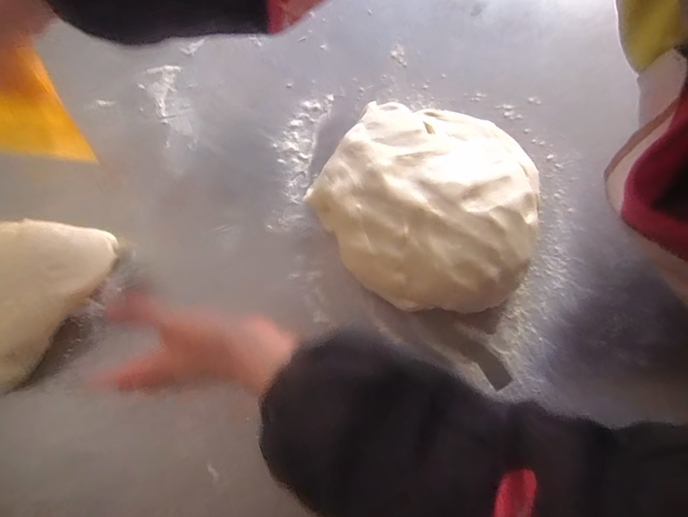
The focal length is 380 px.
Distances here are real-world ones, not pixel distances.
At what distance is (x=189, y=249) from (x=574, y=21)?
0.490m

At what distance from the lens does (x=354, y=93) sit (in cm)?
41.5

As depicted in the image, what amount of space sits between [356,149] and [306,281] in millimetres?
133

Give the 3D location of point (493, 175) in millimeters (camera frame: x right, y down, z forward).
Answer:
(131, -73, 338)

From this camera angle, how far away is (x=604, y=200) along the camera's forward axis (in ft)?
1.256

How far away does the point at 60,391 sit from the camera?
1.155ft

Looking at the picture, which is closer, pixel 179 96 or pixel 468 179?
pixel 468 179

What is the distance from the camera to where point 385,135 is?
35.5cm

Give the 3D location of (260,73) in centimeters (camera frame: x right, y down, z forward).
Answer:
(-9.3, -20.6, 42.7)

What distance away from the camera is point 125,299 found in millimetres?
369

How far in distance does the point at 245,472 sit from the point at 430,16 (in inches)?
19.84

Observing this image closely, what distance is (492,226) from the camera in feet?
1.053

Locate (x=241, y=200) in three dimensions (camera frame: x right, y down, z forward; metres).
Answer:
(-0.105, -0.060, 0.395)

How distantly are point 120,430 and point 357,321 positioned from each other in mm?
234

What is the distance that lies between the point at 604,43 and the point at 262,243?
43.6 cm

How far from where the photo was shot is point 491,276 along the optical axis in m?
0.322

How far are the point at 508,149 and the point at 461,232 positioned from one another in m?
0.113

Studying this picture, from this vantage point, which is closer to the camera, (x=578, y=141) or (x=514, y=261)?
(x=514, y=261)

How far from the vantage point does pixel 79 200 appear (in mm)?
389

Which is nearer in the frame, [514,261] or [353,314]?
[514,261]

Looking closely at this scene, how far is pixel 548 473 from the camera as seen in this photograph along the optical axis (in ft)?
0.607

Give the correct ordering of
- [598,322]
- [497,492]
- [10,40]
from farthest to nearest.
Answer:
1. [598,322]
2. [10,40]
3. [497,492]

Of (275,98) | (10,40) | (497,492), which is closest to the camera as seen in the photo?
(497,492)
